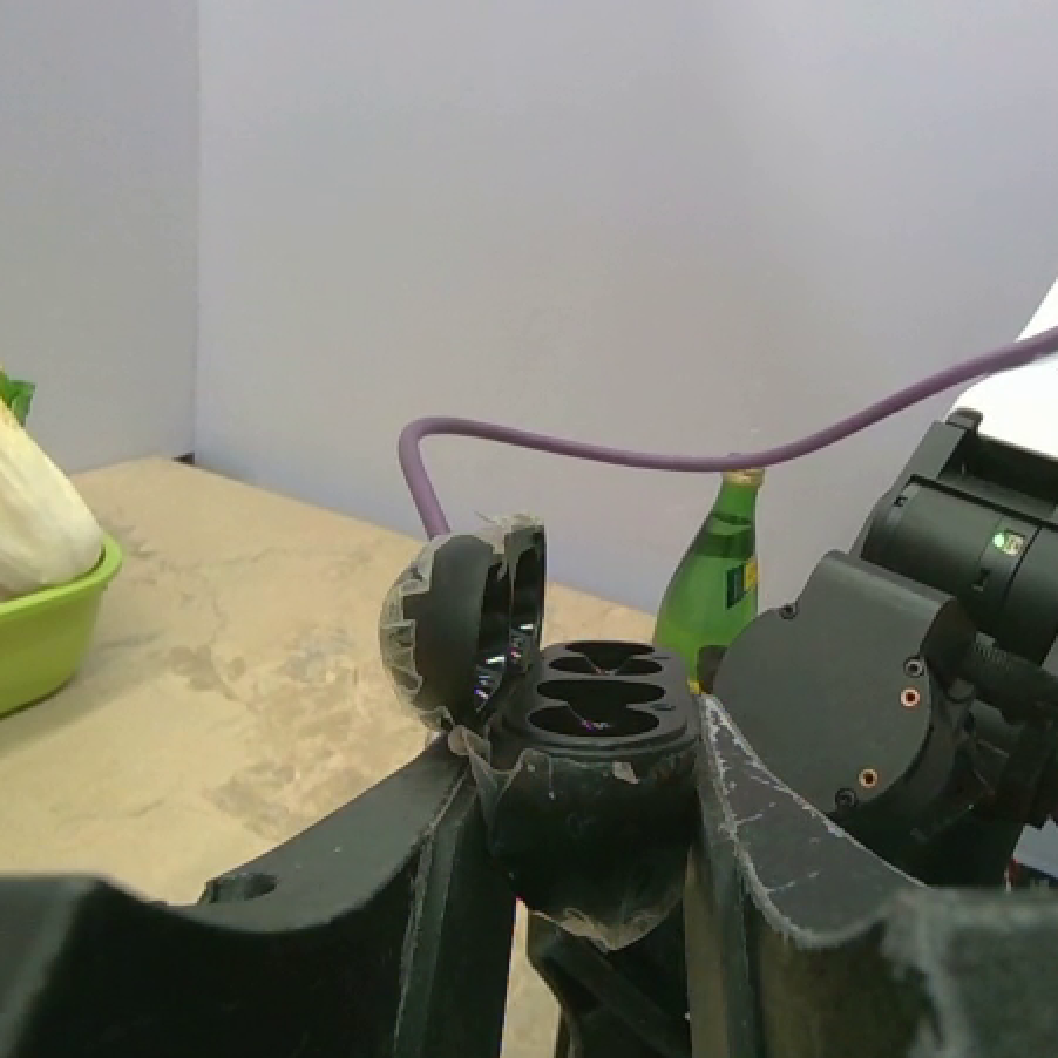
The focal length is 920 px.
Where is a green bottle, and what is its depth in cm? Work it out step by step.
Pixel: (709, 604)
Endpoints: (684, 558), (755, 594)
Size in the image = sqrt((755 - 684)^2 + (594 - 558)^2) = 80 px
Actual size: about 5.4 cm
Distance from the camera = focal length * actual size / size in the image = 920 * 5.4 / 80 = 62.1 cm
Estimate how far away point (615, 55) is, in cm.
71.1
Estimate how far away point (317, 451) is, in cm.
90.9
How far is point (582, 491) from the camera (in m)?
0.831
